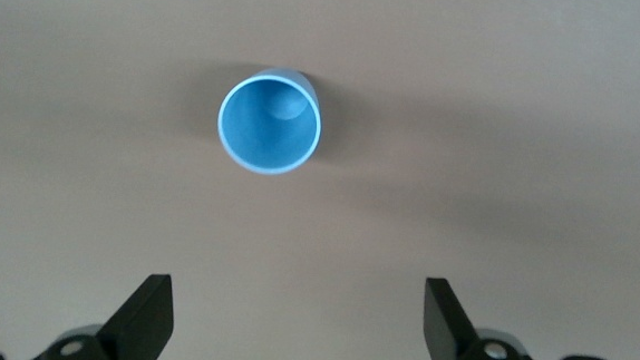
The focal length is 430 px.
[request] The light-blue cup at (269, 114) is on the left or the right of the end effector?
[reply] Left.
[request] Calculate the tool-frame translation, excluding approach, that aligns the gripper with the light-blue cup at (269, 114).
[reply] Left by 0.048 metres; up by 0.044 metres.
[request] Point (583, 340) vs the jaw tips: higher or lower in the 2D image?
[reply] Lower.
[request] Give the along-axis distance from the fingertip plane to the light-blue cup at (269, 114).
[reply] 0.278 metres.
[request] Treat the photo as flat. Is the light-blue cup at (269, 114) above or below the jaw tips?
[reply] Above.
